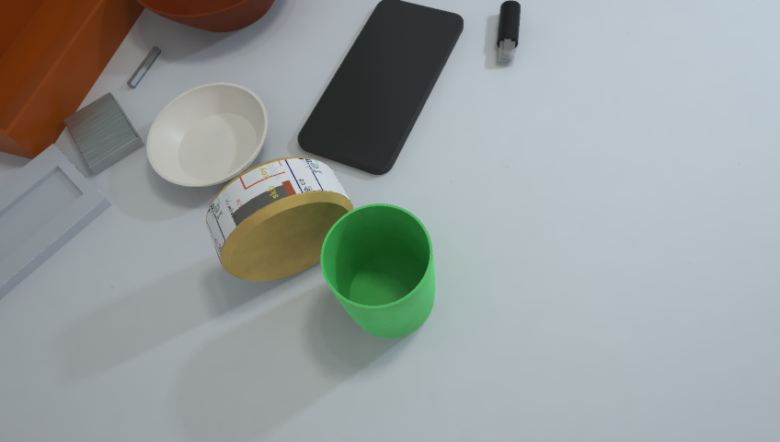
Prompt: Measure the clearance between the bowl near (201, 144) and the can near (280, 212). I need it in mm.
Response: 45mm

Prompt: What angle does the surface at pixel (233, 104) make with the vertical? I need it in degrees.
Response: 39 deg

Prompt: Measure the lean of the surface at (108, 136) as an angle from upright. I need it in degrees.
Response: 90 deg

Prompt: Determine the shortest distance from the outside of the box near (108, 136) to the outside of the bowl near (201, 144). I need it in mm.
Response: 22mm

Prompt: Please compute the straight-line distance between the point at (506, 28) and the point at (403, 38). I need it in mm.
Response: 81mm

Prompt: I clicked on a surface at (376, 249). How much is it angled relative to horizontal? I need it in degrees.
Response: 87 deg

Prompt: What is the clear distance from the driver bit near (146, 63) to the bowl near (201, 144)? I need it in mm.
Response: 66mm

